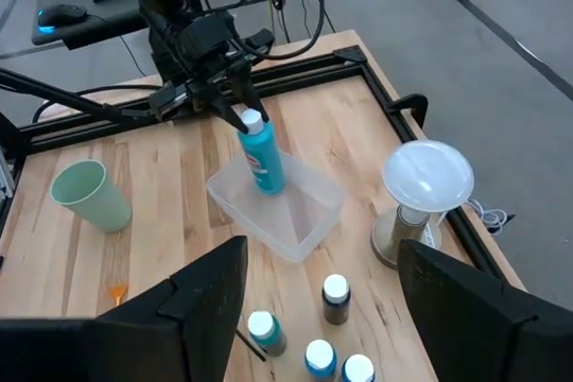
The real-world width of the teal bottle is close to 45 mm.
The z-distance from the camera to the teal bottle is 484 mm.
